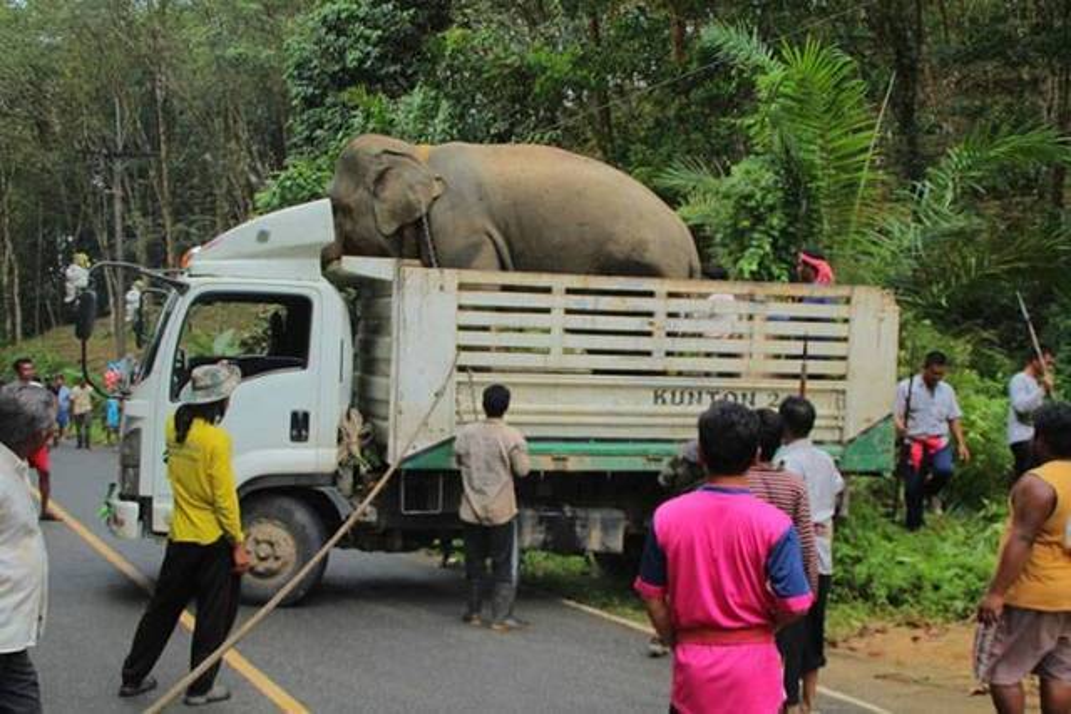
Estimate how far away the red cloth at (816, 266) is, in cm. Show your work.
Edge pixels: (799, 268), (832, 268)
Real size ≈ 26.7 cm
Size in pixels = 832 - 799 = 33 px
Focal length ≈ 1330 px
Distance = focal length × real size / size in pixels = 1330 × 26.7 / 33 = 1076.1 cm
